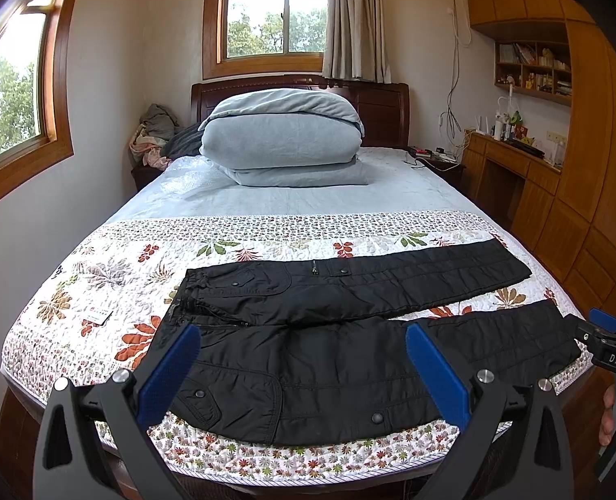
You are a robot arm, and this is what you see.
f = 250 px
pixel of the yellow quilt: No yellow quilt visible.
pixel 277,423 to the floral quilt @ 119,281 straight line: 55.8 cm.
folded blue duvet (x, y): 282,138
